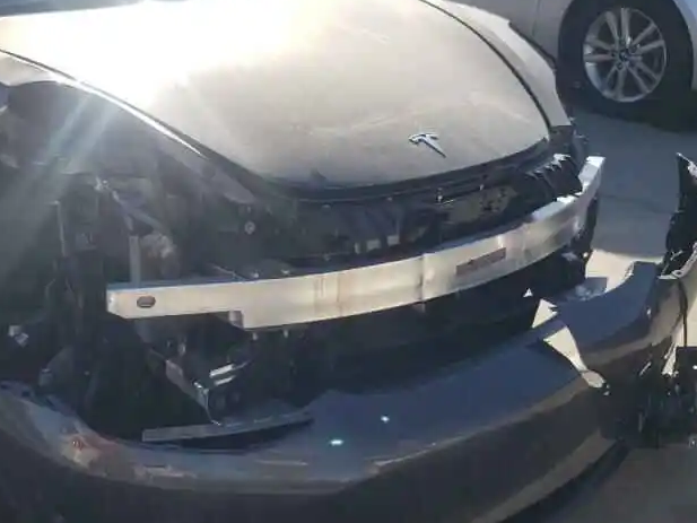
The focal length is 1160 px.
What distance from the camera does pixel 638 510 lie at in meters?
3.10

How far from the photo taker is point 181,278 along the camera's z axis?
2253 mm

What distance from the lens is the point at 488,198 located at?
8.48ft

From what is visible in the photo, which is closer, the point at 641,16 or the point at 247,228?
the point at 247,228

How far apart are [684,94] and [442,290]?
13.6 ft

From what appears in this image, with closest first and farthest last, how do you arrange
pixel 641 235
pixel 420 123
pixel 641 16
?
pixel 420 123 → pixel 641 235 → pixel 641 16

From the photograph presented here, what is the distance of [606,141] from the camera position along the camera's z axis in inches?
237

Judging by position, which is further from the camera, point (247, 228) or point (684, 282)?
point (684, 282)

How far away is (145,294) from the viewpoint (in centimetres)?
218

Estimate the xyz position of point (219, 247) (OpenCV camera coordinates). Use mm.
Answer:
(-257, -27, 2301)

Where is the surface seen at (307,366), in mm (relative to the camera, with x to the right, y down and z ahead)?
(-82, 209, 2314)

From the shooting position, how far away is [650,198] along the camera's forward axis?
524 cm

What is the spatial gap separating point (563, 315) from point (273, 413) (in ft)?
2.55

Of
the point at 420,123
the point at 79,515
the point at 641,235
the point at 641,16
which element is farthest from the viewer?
the point at 641,16

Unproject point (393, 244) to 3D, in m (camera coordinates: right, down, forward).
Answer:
(0.09, -0.03, 2.37)

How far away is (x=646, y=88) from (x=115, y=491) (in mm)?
4817

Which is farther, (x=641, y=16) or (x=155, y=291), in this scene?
(x=641, y=16)

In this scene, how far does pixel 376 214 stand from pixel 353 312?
214 mm

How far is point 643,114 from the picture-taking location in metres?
6.34

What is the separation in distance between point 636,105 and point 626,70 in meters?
0.20

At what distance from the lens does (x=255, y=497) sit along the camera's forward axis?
214 cm

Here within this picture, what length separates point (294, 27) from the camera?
10.3 feet

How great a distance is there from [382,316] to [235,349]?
343 millimetres
